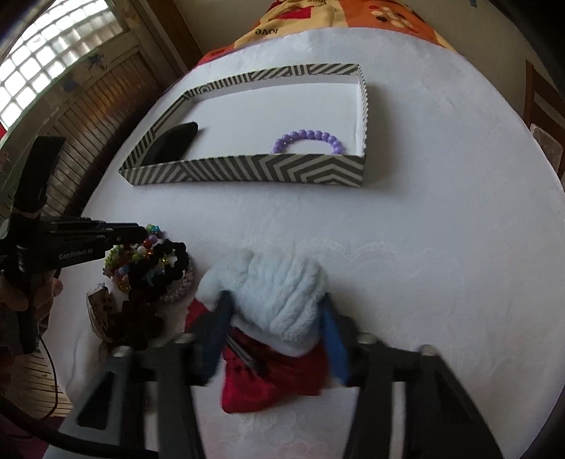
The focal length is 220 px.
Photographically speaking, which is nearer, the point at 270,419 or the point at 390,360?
the point at 390,360

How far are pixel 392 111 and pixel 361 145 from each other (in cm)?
10.5

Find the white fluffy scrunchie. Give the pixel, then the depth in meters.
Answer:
[283,293], 0.104 meters

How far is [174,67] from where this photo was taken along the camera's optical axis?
54.7cm

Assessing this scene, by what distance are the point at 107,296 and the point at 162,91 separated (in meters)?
0.72

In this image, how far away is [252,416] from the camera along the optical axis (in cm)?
11.5

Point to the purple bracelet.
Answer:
[307,139]

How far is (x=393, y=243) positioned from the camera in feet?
0.47

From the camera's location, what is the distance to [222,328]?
0.09 metres

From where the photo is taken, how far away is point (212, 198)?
21.1 cm

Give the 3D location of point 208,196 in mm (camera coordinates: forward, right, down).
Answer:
(214, -66, -46)

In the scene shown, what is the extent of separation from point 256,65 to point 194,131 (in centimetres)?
19.6

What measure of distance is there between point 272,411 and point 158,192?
0.27m

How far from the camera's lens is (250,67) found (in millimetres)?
317

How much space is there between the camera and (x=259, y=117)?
25.9cm

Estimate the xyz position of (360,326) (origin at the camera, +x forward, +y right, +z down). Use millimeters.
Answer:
(126, 58, 56)

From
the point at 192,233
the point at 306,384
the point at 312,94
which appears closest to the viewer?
the point at 306,384

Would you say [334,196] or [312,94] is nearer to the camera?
[334,196]

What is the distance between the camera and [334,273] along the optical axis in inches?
5.78
